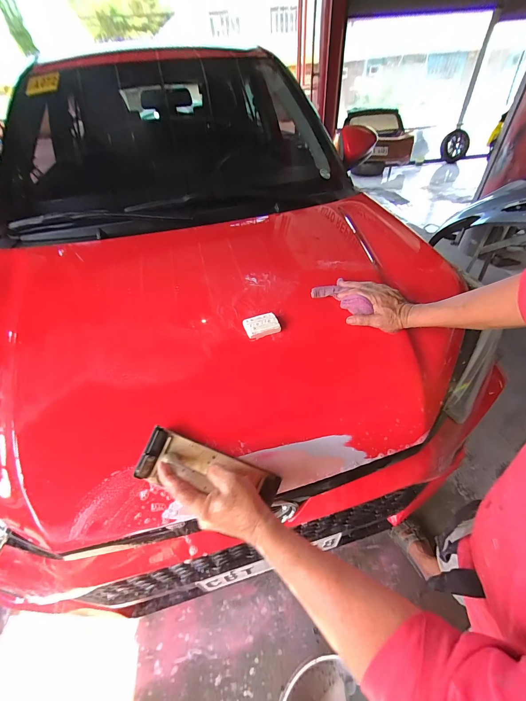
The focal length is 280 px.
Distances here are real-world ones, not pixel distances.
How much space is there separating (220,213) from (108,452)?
87.3cm

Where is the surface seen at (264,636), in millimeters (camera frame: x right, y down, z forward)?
(4, 978, 958)

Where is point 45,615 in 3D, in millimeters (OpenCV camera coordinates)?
(-818, 995, 1051)

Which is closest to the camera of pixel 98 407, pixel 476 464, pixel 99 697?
pixel 98 407

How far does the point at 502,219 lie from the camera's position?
5.759 feet

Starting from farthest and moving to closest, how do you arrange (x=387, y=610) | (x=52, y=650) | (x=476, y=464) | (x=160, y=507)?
(x=476, y=464)
(x=52, y=650)
(x=160, y=507)
(x=387, y=610)

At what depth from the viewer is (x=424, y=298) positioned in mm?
1686

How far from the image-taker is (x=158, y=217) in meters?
0.939

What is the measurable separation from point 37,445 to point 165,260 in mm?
1661

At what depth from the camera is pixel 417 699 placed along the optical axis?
8.79 inches

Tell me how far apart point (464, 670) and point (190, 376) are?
0.480 m

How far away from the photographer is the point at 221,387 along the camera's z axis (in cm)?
53.9

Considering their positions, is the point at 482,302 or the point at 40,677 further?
the point at 40,677

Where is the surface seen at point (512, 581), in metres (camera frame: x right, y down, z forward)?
(0.246, 0.228, 0.276)

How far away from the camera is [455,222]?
193.4cm

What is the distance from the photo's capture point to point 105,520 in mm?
448

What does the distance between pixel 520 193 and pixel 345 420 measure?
2160 mm

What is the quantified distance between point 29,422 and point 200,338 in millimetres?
332

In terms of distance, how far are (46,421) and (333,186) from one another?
129.0 cm

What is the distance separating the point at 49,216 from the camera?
94.8 cm

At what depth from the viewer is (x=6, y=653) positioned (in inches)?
39.22

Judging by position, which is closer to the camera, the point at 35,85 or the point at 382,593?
the point at 382,593

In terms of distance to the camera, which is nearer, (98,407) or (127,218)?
(98,407)
